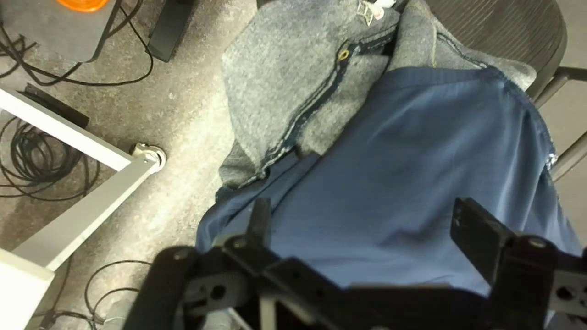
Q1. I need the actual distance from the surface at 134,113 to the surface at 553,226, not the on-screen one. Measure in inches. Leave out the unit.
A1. 43.9

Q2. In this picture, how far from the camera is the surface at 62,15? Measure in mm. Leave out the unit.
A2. 373

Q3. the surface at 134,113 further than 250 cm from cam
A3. no

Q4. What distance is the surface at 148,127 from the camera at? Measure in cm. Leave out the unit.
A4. 111.1

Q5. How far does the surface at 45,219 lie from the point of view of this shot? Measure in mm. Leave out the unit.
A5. 1156

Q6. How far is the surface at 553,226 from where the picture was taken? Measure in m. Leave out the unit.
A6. 0.323

